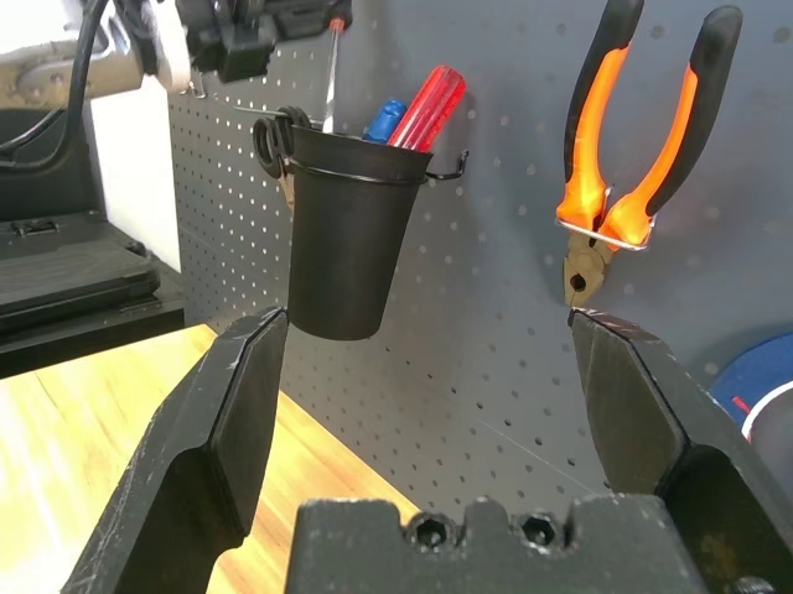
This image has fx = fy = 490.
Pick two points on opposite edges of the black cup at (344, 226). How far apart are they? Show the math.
True span ~ 11.9 cm
Edges: (321, 337), (363, 140)
Span in the image = sqrt((363 - 321)**2 + (337 - 140)**2) = 201 px
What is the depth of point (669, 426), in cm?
8.0
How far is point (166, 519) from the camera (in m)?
0.071
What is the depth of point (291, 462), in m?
0.465
